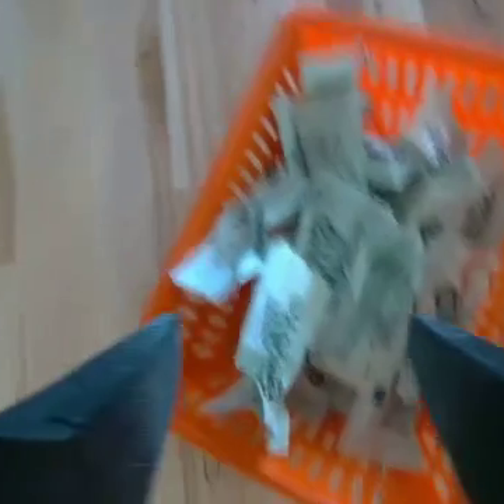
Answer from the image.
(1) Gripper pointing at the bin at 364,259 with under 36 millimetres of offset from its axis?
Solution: yep
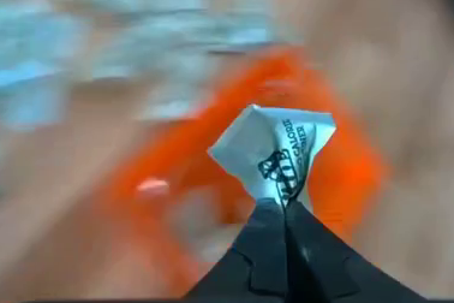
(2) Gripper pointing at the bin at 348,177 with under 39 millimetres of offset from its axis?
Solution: nope
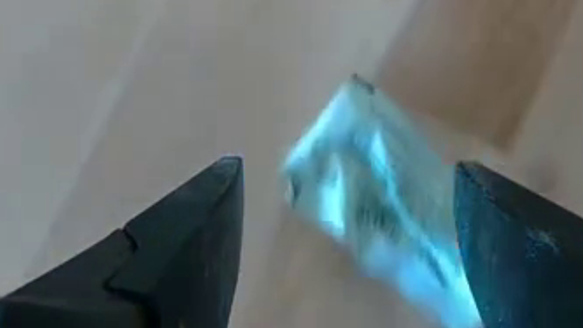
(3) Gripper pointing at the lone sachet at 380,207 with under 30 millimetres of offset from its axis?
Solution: yep
